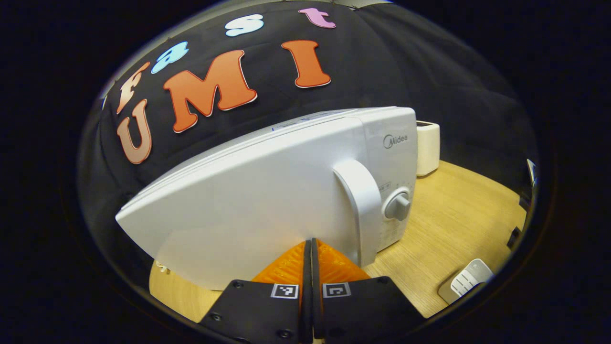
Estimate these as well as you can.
please estimate depth for point 340,88
Measure in millimeters. Return JSON.
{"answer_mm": 488}
What distance is point 260,160 from the camera at in millimeters? Return JSON.
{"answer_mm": 91}
Point 260,160 and point 425,138: distance in millimeters? Return JSON.
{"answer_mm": 376}
Range to point 266,165 in millimeters? Return JSON.
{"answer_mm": 93}
What's the depth to point 425,138 in millimeters? Return JSON.
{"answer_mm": 275}
Not the pixel distance, the real one: how far is point 386,80 from point 266,165 in millimeters? Return JSON.
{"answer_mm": 674}
Less than 180 mm between the lens and point 386,80? Return JSON.
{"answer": false}
Estimate the true distance between point 193,200 and point 340,88. Measure in millimeters. Return JSON.
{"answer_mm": 600}
